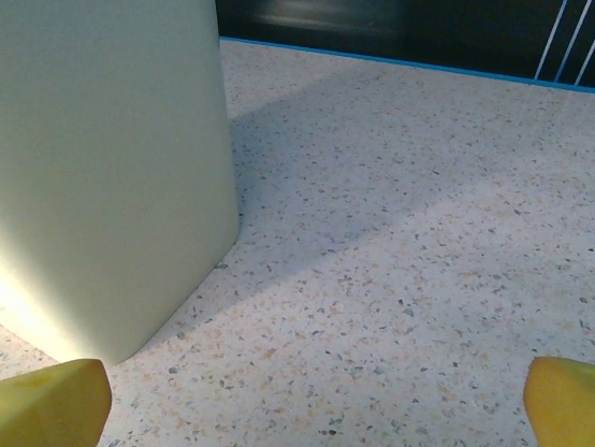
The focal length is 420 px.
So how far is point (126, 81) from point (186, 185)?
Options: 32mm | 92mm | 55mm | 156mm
55mm
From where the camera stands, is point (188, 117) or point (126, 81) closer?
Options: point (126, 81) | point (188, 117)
point (126, 81)
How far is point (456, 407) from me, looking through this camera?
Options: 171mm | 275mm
171mm
